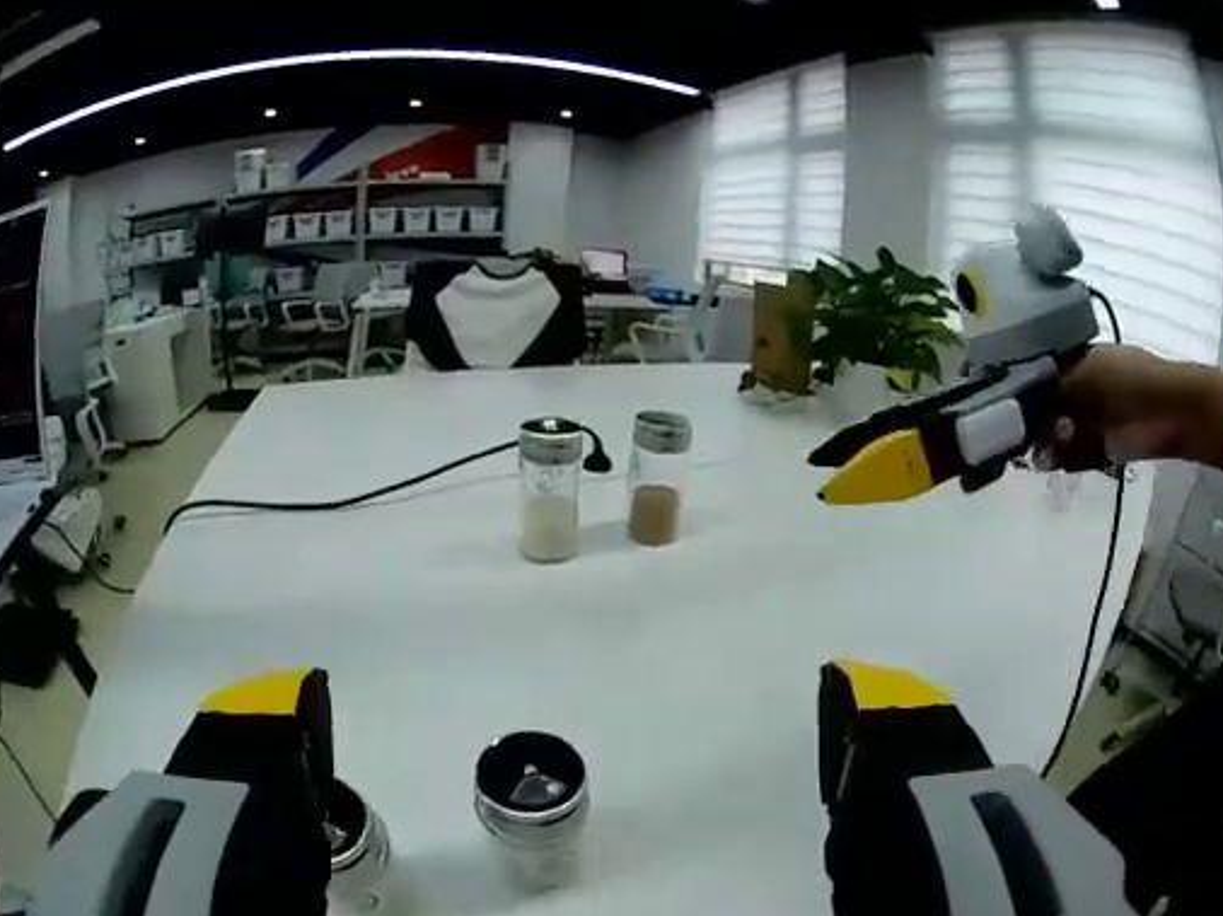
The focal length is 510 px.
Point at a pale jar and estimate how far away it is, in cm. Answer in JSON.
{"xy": [549, 491], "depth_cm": 43.0}
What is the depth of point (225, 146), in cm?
347.0
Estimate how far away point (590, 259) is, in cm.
333.1
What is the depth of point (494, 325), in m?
1.241
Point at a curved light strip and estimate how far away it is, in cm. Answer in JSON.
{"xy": [346, 56], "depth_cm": 254.5}
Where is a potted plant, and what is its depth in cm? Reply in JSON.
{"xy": [878, 325], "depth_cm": 85.0}
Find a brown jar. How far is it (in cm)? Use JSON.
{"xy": [661, 479], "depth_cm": 47.2}
